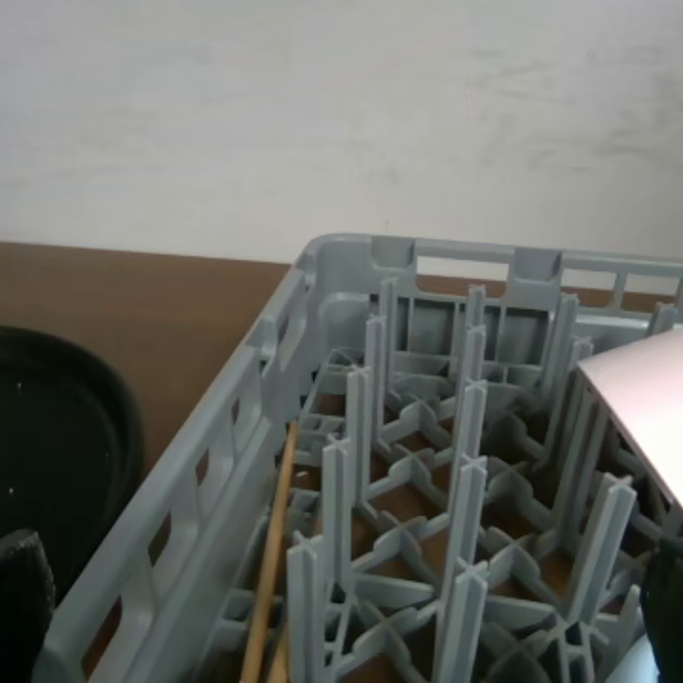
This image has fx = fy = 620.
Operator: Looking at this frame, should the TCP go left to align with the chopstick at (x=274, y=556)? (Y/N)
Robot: Y
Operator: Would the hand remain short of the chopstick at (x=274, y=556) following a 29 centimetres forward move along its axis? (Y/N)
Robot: N
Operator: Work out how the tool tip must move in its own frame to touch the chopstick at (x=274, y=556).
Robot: 3.1 centimetres left, 14.2 centimetres down and 14.8 centimetres forward
